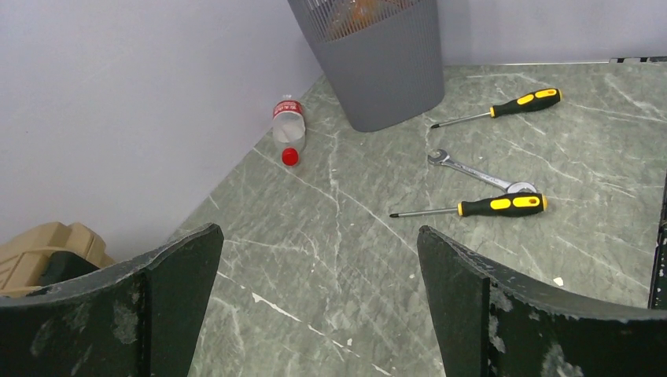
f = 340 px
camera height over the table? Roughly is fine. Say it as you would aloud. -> Forty centimetres
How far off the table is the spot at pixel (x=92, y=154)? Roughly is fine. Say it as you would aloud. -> Twenty-one centimetres
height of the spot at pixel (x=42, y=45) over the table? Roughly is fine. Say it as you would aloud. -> Thirty-six centimetres
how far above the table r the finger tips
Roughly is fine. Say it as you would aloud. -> Twenty-nine centimetres
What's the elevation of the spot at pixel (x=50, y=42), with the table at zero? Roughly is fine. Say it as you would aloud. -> Thirty-six centimetres
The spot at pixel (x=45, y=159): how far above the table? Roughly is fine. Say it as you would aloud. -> Twenty-four centimetres
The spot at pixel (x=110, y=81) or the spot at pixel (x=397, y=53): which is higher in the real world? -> The spot at pixel (x=110, y=81)
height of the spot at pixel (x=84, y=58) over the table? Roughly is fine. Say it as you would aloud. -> Thirty-two centimetres
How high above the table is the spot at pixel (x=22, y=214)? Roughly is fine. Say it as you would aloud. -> Twenty centimetres
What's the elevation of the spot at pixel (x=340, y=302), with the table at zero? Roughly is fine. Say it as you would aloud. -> Zero centimetres
